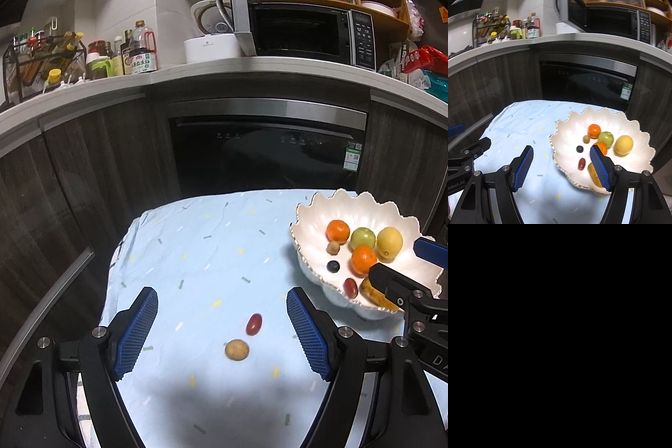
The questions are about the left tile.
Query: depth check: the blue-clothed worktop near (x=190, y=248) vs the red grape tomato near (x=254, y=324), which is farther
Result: the blue-clothed worktop
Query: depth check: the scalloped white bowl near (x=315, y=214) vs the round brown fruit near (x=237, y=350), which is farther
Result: the scalloped white bowl
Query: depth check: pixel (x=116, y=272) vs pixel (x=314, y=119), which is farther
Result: pixel (x=314, y=119)
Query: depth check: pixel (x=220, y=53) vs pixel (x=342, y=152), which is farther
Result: pixel (x=220, y=53)
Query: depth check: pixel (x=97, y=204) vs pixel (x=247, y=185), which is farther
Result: pixel (x=247, y=185)
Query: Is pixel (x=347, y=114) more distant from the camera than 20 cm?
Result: yes
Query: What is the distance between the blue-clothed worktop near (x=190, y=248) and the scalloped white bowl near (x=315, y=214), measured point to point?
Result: around 23.3 cm
